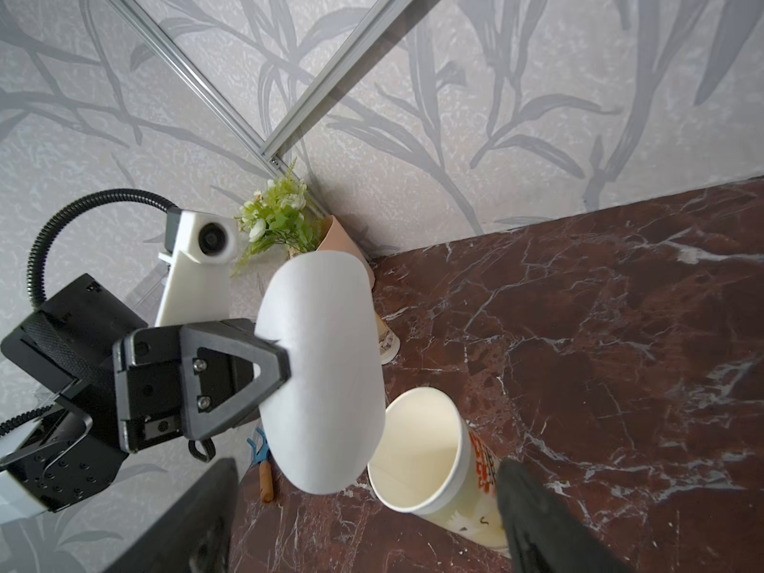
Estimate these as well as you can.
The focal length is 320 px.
How much does the wrist need to advance for the fingertips to be even with the disc at (x=323, y=371)? Answer: 6.7 cm
With a tolerance of 1 cm, is the gripper pointed at the disc at (x=323, y=371)? Answer: No
